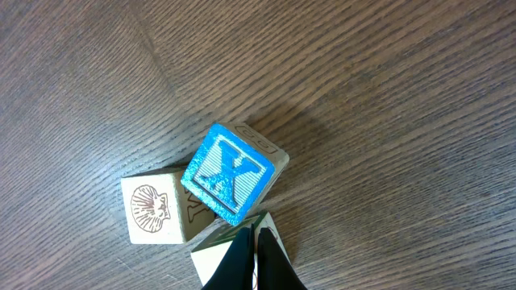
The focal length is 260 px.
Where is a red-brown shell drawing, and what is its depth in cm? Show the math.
Location: (149, 202)
Endpoints: (146, 185), (153, 232)
Size in the image = sqrt((153 - 146)^2 + (232 - 185)^2) = 48 px
True size ≈ 2.0 cm
Distance = focal length * true size / size in the image = 260 * 2.0 / 48 = 10.8 cm
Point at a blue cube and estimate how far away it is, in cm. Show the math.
Location: (237, 164)
Endpoints: (200, 147), (265, 193)
Size in the image = sqrt((265 - 200)^2 + (193 - 147)^2) = 80 px
True size ≈ 3.1 cm
Distance = focal length * true size / size in the image = 260 * 3.1 / 80 = 10.1 cm
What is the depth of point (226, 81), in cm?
12.8
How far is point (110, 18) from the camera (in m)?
0.146
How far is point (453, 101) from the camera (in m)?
0.101
